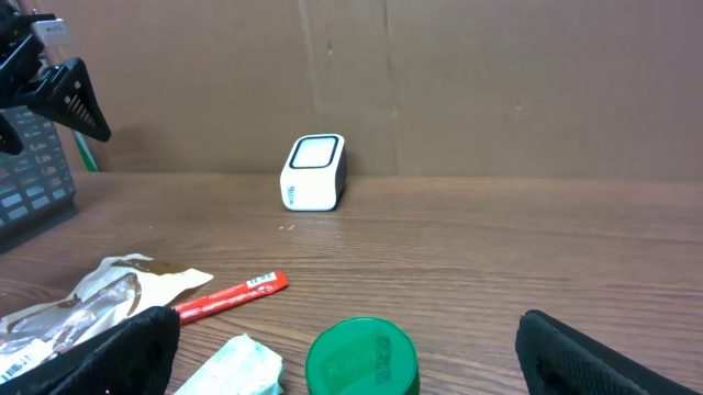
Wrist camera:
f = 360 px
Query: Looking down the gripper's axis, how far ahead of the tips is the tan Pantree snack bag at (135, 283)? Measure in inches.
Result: 9.7
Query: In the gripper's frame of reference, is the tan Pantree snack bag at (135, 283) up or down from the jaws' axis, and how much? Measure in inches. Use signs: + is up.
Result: -7.2
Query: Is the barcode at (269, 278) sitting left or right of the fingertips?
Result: left
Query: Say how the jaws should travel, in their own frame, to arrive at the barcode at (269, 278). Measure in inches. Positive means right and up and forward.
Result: -3.7, -7.4, 10.4
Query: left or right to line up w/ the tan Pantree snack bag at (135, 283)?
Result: left
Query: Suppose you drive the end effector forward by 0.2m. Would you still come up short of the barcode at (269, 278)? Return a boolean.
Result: true
